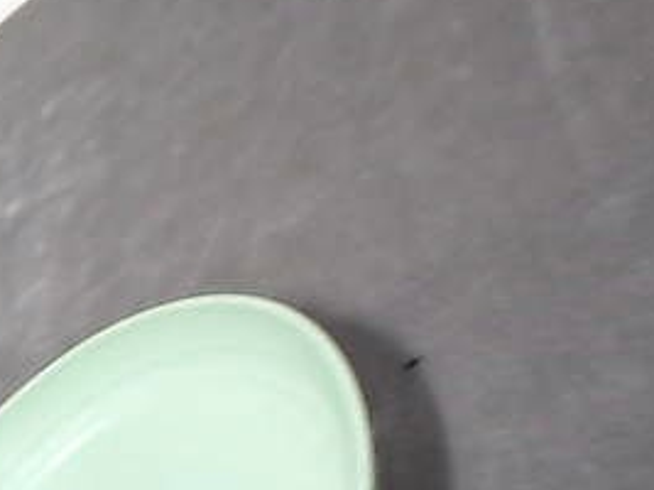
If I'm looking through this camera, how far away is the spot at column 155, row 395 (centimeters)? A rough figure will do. 35 cm
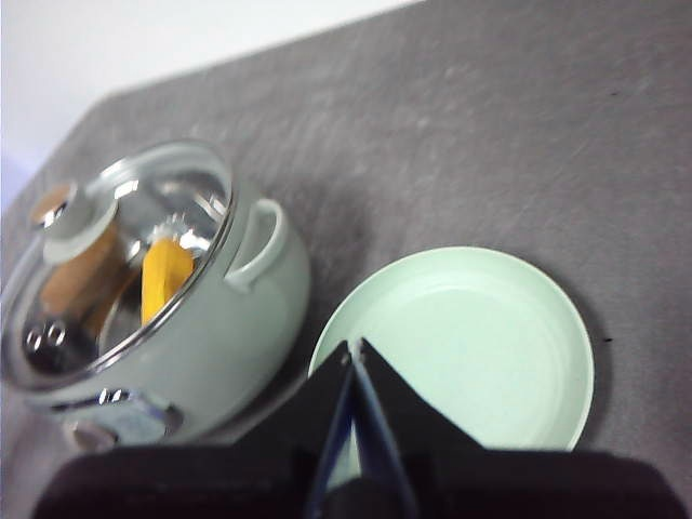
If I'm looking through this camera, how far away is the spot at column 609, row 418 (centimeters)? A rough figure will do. 30 cm
